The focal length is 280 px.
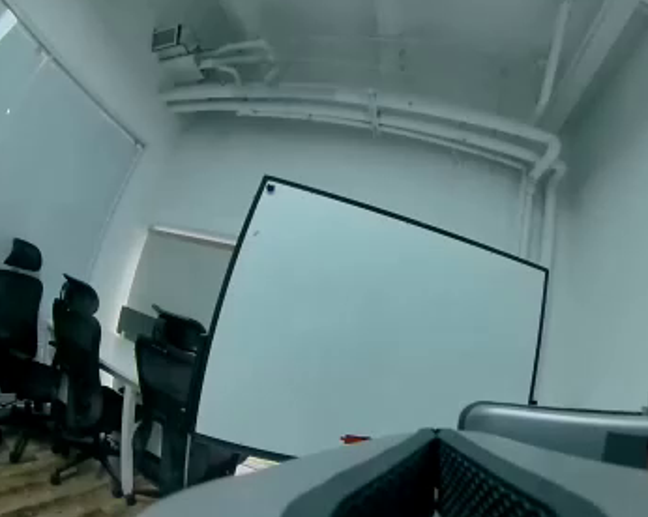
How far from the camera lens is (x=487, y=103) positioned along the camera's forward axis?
2001 mm

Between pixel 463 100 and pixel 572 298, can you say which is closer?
pixel 572 298

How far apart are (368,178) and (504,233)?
1084 millimetres

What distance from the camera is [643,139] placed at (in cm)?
81.6

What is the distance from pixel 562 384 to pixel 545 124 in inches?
78.48

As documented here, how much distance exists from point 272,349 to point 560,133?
288.7 centimetres

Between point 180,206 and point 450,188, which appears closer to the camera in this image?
point 450,188

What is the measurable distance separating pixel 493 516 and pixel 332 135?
2.50 meters

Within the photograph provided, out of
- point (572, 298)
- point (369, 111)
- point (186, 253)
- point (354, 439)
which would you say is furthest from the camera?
point (186, 253)

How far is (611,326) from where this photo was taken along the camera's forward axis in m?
0.83

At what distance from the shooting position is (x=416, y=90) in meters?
2.23

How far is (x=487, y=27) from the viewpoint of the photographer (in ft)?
4.98

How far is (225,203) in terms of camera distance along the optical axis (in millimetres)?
2413

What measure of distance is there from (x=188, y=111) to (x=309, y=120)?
1.14m

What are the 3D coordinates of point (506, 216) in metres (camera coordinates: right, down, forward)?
(1.263, -0.336, 1.719)

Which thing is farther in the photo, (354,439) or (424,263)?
(424,263)

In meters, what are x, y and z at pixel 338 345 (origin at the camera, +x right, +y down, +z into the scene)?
(0.036, 0.275, 0.889)

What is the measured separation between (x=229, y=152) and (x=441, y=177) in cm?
181.8

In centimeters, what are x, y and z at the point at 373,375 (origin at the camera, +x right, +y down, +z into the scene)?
(14.3, 37.7, 86.1)

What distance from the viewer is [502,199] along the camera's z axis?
1.76 metres

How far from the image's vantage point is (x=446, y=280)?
3.025 ft

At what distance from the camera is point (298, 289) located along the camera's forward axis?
36.78 inches

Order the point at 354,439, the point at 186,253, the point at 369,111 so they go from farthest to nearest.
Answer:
the point at 186,253 → the point at 369,111 → the point at 354,439
